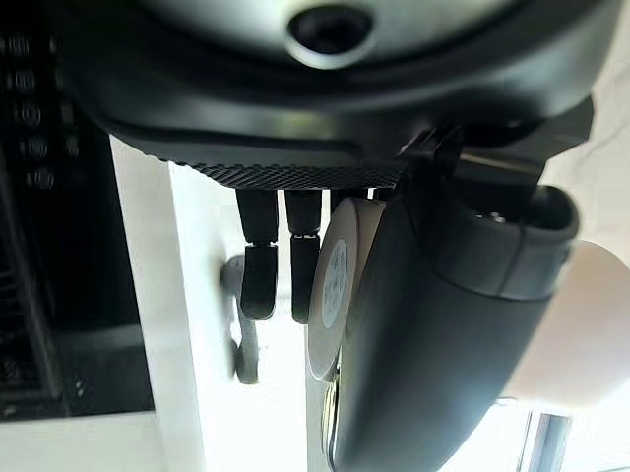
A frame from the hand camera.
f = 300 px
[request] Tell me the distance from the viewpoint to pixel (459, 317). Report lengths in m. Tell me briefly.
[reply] 0.056 m.
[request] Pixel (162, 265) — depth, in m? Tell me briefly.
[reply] 0.260 m.
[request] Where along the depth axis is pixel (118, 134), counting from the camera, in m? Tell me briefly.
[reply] Looks like 0.061 m.
